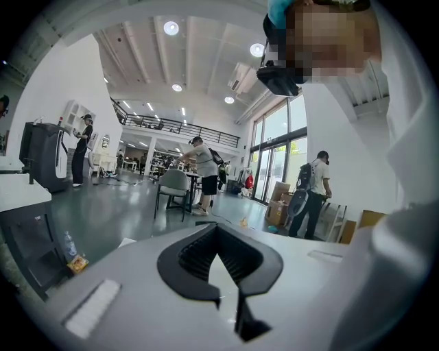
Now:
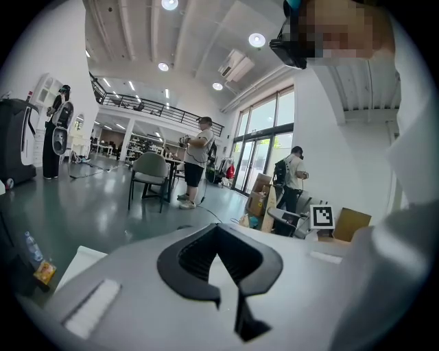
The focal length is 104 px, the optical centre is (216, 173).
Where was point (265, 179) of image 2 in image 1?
[283, 188]
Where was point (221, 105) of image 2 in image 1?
[235, 117]
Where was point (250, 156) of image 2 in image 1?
[267, 165]
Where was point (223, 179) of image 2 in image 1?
[243, 189]
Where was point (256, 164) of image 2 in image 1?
[275, 173]
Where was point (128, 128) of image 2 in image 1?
[151, 146]
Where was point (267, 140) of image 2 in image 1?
[284, 147]
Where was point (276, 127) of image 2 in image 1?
[291, 133]
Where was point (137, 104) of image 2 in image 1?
[157, 123]
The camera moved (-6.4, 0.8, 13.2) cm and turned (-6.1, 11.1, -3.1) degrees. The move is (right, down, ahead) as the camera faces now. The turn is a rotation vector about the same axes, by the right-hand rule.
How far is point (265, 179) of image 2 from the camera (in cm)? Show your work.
In image 1: (283, 188)
Lens distortion: too large to triangulate
Depth ≈ 243.7 cm
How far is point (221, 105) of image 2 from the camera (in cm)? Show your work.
In image 1: (235, 117)
Lens distortion: too large to triangulate
Depth ≈ 632.0 cm
